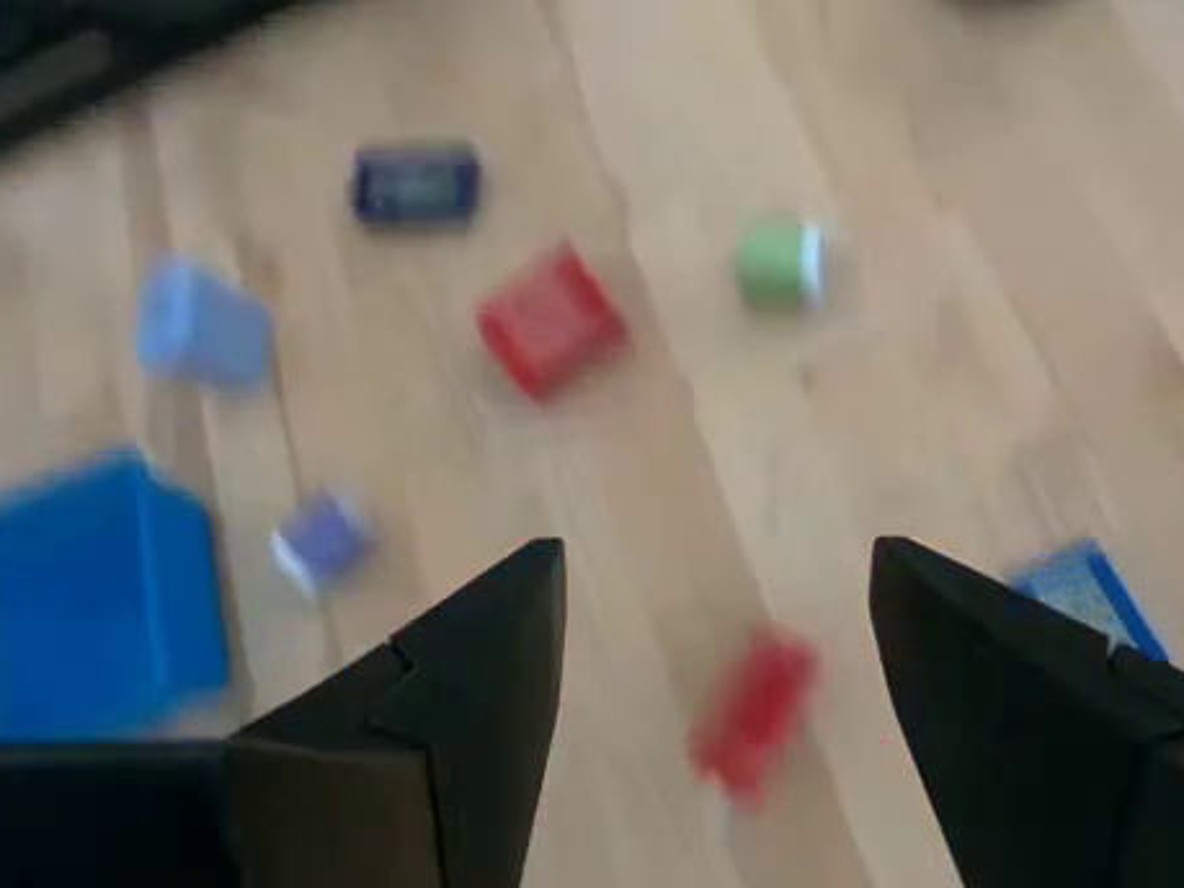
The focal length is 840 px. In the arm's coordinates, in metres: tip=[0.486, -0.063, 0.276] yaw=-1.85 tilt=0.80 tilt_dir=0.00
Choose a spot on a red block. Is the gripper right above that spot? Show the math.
Red block: pixel (754, 711)
Where the gripper would land: (832, 709)
Error right in the image ~ -0.025 m
Error up in the image ~ -0.003 m
Image right, in the arm's axes = (cos(yaw), sin(yaw)) = (cos(-1.85), sin(-1.85)) = (-0.276, -0.961)
Image up, in the arm's axes = (-sin(yaw), cos(yaw)) = (0.961, -0.276)
Move = error right * image right + error up * image up = -0.025 * (-0.276, -0.961) + (-0.003) * (0.961, -0.276) = (0.004, 0.025) m
Target = tip + move = (0.486, -0.063) + (0.004, 0.025) = (0.490, -0.038) m
Length of the move = sqrt(0.004**2 + 0.025**2) = 0.025 m
Lined up (within 0.02 m)? 0.025 >= 0.02, so no
